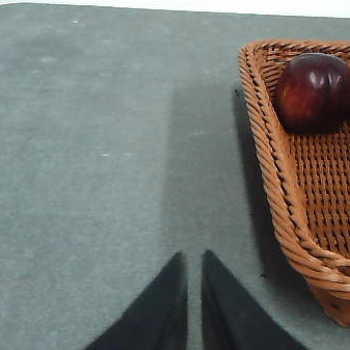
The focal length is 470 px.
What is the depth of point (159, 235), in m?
0.30
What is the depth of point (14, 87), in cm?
46.4
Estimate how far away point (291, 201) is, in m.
0.23
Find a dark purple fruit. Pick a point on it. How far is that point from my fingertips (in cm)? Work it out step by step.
Where the fingertips would meet: at (198, 265), depth ≈ 12.3 cm
Dark purple fruit: at (313, 91), depth ≈ 36.3 cm
Ahead = object depth − fingertip depth = 36.3 − 12.3 = 24.0 cm
Right of the fingertips ≈ 9.0 cm
Down from the fingertips ≈ -7.6 cm
Distance = √(ahead² + right² + down²) = √(24.0² + 9.0² + (-7.6)²) = 26.7 cm
